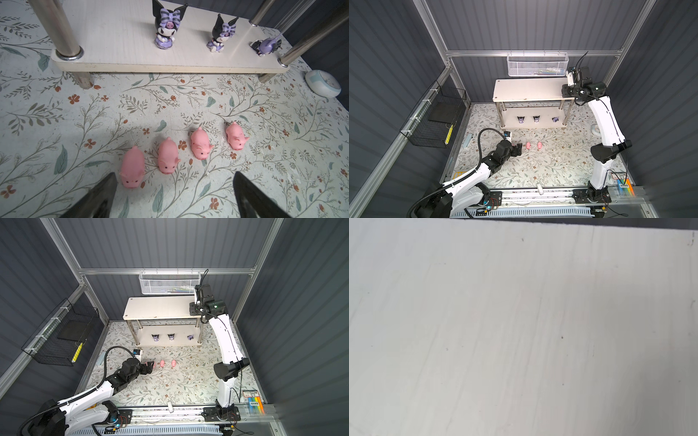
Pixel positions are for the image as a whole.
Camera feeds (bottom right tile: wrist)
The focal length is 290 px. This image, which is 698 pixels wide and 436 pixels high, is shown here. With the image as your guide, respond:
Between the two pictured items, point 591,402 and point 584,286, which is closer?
point 591,402

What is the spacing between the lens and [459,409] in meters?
0.151

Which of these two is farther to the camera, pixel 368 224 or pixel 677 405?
pixel 368 224

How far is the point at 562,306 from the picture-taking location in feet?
0.554

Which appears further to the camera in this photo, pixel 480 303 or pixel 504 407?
pixel 480 303

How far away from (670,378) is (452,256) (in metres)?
0.155

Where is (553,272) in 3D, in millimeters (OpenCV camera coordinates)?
(20, -31, 184)

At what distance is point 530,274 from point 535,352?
0.171 feet

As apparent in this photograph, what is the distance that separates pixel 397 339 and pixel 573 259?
112 millimetres

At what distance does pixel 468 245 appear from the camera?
0.695 ft

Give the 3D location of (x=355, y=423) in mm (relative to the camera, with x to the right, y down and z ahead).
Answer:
(-81, 47, 161)

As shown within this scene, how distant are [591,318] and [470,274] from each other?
0.272 ft

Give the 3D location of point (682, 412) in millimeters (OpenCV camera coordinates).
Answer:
(75, 38, 120)

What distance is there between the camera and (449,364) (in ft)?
0.547

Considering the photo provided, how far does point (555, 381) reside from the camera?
5.73 inches

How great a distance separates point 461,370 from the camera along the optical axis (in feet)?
0.534

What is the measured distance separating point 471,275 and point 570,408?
0.346 feet

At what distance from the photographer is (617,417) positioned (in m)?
0.127

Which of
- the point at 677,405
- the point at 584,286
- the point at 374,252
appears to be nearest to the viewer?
the point at 677,405

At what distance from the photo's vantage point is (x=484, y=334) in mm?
172

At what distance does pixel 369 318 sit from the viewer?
197 millimetres

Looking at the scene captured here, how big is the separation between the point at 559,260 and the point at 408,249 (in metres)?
0.103

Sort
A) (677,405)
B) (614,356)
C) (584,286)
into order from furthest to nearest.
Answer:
(584,286) > (614,356) > (677,405)
